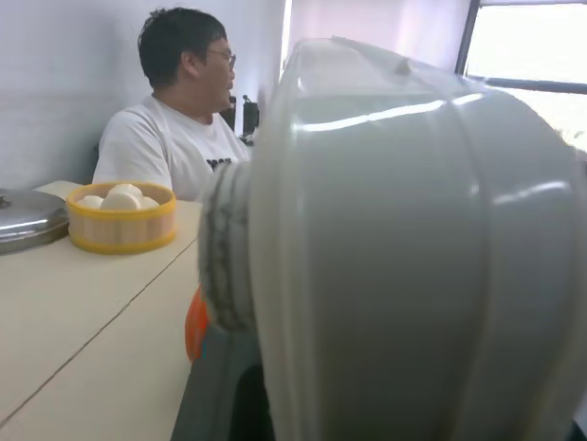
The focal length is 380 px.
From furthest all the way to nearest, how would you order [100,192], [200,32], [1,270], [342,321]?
1. [200,32]
2. [100,192]
3. [1,270]
4. [342,321]

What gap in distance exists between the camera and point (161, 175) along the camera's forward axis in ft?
2.735

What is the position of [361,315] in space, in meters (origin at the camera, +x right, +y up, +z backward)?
(0.008, -0.012, -0.045)

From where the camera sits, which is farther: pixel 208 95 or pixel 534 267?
pixel 208 95

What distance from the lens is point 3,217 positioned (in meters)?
0.511

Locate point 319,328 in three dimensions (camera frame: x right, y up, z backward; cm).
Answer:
(0.3, -1.3, -4.5)

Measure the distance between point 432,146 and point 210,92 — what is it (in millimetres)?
963

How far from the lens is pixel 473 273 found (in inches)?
1.80

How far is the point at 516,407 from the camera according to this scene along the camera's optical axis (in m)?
0.050

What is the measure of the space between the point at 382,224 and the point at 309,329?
0.61 inches

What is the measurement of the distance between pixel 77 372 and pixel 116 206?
0.284m

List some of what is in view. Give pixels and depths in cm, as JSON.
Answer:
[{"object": "box", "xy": [122, 227], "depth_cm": 52.1}]

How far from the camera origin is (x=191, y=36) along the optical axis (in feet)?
2.858

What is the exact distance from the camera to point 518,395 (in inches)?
1.95

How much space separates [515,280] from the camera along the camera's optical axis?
0.046 meters

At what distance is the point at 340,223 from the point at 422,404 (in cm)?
2.7

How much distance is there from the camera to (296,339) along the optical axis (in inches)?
1.81

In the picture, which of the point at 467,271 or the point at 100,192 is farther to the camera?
the point at 100,192
